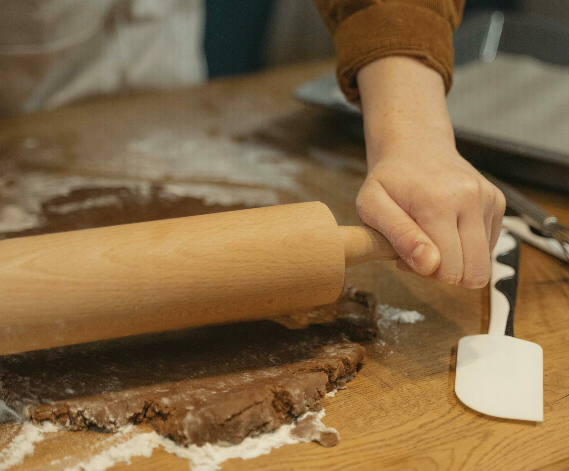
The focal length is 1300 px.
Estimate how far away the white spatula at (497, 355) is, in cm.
73.2
